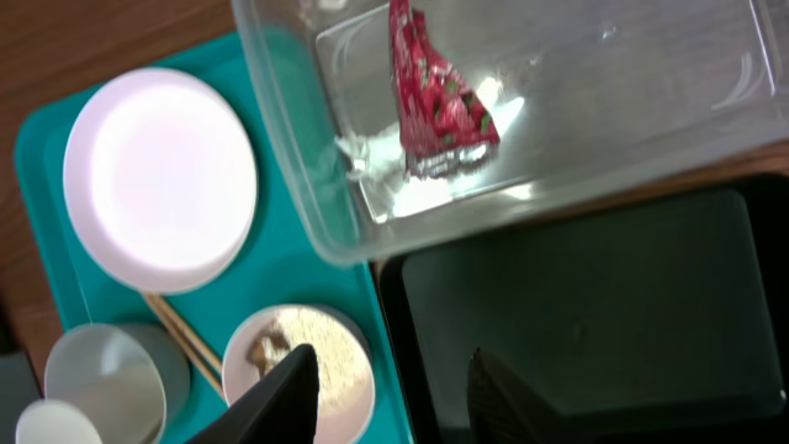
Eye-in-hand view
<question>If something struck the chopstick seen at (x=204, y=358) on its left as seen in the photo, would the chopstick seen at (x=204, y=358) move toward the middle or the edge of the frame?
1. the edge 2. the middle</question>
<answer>2</answer>
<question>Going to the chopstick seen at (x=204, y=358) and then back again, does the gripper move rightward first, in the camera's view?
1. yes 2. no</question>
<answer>2</answer>
